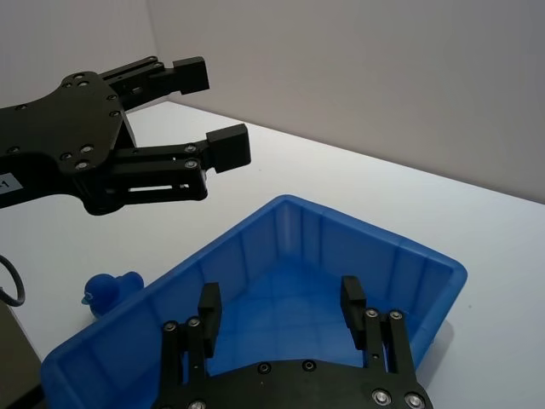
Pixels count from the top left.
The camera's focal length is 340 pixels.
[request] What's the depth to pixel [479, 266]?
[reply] Pixel [479, 266] is at a depth of 0.336 meters.
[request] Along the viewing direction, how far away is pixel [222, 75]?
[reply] In this image, the depth of pixel [222, 75] is roughly 0.667 meters.
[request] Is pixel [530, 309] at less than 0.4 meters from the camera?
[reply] yep
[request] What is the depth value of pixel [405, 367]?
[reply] Relative to the camera, pixel [405, 367] sits at a depth of 0.126 meters.
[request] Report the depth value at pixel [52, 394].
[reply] The z-distance from the camera to pixel [52, 394] is 0.192 meters.
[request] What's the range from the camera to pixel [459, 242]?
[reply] From the look of it, pixel [459, 242] is 0.365 meters from the camera.
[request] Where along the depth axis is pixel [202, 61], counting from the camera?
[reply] From where the picture was taken, pixel [202, 61] is about 0.198 meters away.
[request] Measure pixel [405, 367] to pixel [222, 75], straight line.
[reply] distance from pixel [405, 367] to pixel [222, 75] is roughly 0.645 meters
